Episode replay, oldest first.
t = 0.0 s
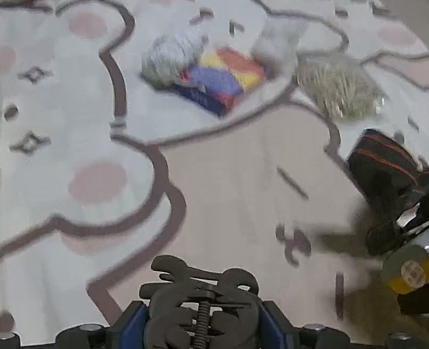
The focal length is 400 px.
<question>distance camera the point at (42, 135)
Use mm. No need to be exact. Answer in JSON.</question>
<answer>{"result_mm": 325}</answer>
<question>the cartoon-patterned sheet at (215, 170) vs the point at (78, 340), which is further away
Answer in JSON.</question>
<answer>{"result": "cartoon-patterned sheet at (215, 170)"}</answer>
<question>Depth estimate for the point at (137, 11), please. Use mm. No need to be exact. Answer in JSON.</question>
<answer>{"result_mm": 447}</answer>
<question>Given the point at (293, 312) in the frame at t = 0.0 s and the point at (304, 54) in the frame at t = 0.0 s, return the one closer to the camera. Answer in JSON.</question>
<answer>{"result": "point at (293, 312) in the frame at t = 0.0 s"}</answer>
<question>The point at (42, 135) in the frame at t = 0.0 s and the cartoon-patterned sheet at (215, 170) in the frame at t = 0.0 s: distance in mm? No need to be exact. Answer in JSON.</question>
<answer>{"result_mm": 153}</answer>
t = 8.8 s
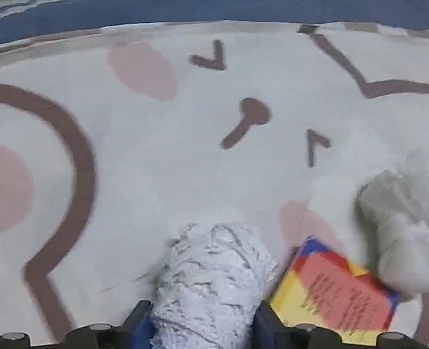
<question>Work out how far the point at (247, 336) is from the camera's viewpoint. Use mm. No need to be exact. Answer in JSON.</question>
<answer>{"result_mm": 130}</answer>
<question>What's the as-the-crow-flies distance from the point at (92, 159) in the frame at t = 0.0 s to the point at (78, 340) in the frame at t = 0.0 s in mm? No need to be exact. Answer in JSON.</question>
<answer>{"result_mm": 237}</answer>
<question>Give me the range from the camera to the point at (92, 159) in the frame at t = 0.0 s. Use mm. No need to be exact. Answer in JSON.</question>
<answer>{"result_mm": 313}</answer>
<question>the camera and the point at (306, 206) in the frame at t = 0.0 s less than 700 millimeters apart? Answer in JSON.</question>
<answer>{"result": true}</answer>
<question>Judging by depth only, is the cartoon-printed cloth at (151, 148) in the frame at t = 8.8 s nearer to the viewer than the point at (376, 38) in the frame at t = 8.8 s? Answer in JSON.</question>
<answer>{"result": true}</answer>
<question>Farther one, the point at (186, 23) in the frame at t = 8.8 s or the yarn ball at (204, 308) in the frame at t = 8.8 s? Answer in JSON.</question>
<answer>{"result": "point at (186, 23) in the frame at t = 8.8 s"}</answer>
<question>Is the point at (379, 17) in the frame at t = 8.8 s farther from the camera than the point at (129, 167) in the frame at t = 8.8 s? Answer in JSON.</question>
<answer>{"result": true}</answer>
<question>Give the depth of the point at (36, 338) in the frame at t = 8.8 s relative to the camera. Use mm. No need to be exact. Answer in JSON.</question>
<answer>{"result_mm": 149}</answer>
